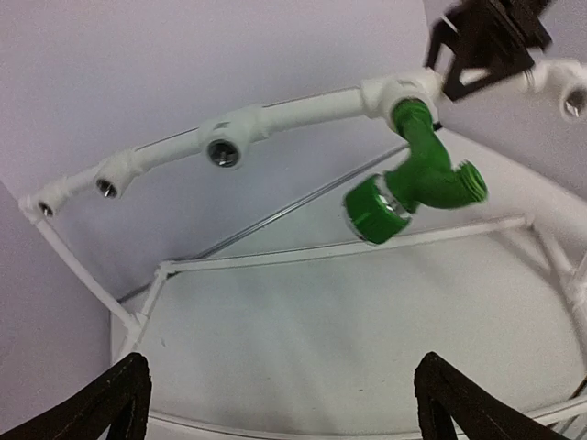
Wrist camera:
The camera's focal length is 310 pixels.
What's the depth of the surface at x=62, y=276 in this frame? 628 mm
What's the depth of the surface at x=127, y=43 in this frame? 503 mm
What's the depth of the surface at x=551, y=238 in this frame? 464 mm
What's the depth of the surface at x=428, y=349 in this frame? 424 mm
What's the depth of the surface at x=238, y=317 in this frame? 596 mm
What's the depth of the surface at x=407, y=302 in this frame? 501 mm
